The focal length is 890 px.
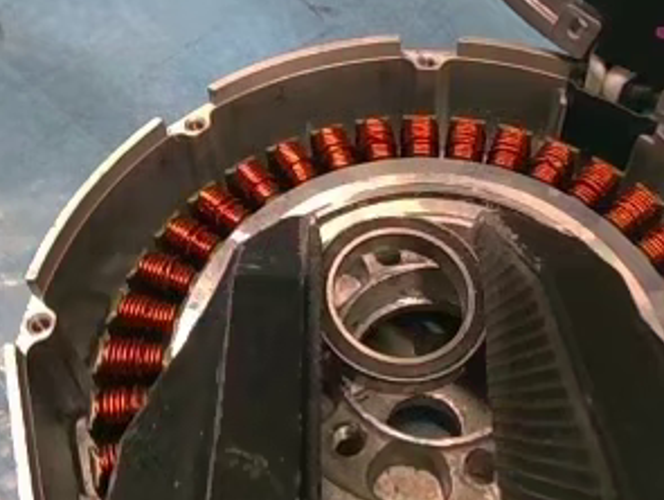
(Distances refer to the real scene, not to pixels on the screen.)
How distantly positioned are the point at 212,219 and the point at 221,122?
0.049ft

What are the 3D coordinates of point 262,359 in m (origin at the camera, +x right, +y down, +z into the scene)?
(-0.006, 0.009, 0.073)

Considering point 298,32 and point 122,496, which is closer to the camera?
point 122,496

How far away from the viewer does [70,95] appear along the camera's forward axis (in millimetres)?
170

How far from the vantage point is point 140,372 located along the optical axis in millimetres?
107

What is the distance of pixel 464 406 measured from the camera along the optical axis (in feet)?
0.350

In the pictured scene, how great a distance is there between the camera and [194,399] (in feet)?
0.235

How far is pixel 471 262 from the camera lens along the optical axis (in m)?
0.110

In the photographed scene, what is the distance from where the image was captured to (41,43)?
7.01 inches

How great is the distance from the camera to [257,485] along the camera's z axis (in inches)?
2.50

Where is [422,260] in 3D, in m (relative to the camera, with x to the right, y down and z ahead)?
(0.011, 0.001, 0.114)

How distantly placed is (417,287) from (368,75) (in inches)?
1.34

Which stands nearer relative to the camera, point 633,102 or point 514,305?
point 514,305

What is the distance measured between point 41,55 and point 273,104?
73 millimetres

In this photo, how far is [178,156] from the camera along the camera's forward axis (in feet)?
0.397

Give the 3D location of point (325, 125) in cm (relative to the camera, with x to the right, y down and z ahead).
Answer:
(-0.1, -1.8, 13.0)

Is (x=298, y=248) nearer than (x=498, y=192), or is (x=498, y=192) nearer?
(x=298, y=248)

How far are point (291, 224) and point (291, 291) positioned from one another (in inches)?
0.63

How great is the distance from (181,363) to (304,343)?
1.1 cm

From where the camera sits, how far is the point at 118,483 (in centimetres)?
6.6

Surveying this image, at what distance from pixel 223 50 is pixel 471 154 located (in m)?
0.071

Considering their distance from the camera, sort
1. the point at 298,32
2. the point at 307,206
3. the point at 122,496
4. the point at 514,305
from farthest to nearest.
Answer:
1. the point at 298,32
2. the point at 307,206
3. the point at 514,305
4. the point at 122,496

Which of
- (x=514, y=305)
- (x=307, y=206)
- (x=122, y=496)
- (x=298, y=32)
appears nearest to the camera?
(x=122, y=496)
